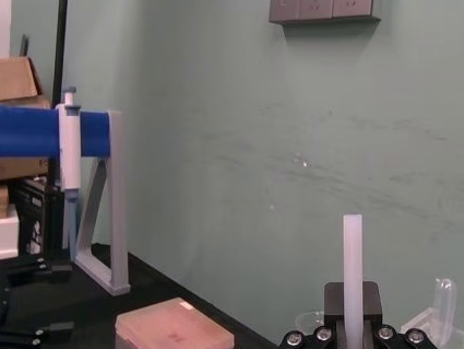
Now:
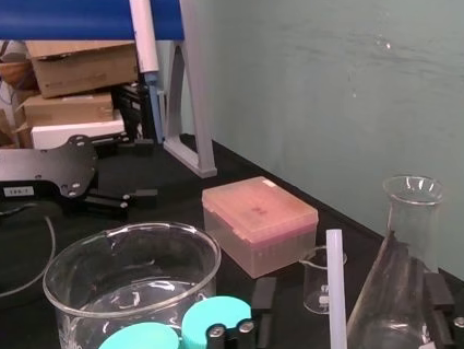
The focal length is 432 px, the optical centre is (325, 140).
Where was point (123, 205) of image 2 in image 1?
[36, 342]
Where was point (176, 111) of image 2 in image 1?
[91, 221]
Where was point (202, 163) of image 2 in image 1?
[115, 280]
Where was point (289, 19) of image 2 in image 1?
[213, 130]
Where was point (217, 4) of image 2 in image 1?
[141, 108]
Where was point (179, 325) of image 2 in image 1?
out of view
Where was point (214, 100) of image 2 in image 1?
[127, 200]
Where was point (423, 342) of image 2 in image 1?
out of view
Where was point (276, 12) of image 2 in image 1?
[200, 122]
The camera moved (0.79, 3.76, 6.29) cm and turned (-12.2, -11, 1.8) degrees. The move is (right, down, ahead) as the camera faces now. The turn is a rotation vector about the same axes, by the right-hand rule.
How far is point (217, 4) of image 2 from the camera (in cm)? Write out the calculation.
In image 1: (141, 108)
Lens distortion: small
With the camera's turn undone = (141, 108) rotated by (12.2, 11, -1.8) degrees = (226, 22)
Shift in y = 22 − 4 = 18 px
Pixels from centre = 22 − 140 = -118 px
Depth = (focal length × move down − pixels from centre × move ahead) / shift = (432 × 3.76 − (-118) × 6.29) / 18 = (1624.32 − (-742.22)) / 18 = 2366.54 / 18 = 131.5 cm
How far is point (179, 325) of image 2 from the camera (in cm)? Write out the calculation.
In image 1: out of view, so can't triangulate
Depth ≈ 21.8 cm
